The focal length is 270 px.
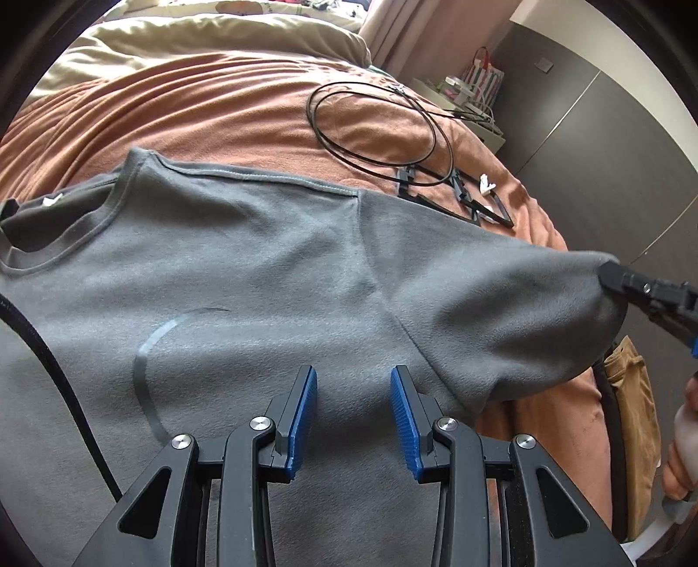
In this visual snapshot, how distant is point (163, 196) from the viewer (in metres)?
0.149

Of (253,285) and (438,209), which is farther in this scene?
(438,209)

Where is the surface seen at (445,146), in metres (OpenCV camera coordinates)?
(0.135, -0.223, 0.321)

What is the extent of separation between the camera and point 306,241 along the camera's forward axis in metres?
0.180

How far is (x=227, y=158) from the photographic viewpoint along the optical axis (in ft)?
0.665

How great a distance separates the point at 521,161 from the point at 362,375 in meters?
1.433

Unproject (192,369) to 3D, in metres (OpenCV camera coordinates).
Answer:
(-0.075, 0.032, 0.109)

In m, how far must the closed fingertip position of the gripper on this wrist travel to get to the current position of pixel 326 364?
0.013

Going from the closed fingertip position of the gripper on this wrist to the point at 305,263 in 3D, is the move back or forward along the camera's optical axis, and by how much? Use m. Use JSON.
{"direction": "forward", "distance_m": 0.040}

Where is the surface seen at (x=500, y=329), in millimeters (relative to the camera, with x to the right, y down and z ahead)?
(82, 15, 130)

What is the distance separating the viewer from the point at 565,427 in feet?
0.574

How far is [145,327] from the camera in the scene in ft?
0.374

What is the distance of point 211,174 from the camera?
18.0cm

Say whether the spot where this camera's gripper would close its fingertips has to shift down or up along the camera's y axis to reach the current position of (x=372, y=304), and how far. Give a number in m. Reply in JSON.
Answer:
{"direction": "up", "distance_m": 0.033}

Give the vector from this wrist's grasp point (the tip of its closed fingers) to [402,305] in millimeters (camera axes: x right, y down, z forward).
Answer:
(32, -33, 32)

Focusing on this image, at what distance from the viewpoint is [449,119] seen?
13.93 inches

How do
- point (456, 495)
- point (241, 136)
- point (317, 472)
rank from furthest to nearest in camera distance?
point (241, 136)
point (317, 472)
point (456, 495)

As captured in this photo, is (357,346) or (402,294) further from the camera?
(402,294)

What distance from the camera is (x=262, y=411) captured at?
11.3cm

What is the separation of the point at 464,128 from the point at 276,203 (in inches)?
14.94

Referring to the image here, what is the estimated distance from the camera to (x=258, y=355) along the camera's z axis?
12.6 cm

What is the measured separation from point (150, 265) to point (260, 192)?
10.2cm

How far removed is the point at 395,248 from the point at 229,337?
0.409 feet

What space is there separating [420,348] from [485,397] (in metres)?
0.048

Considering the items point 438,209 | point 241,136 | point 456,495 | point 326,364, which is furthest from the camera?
point 438,209

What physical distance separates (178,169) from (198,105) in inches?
4.46
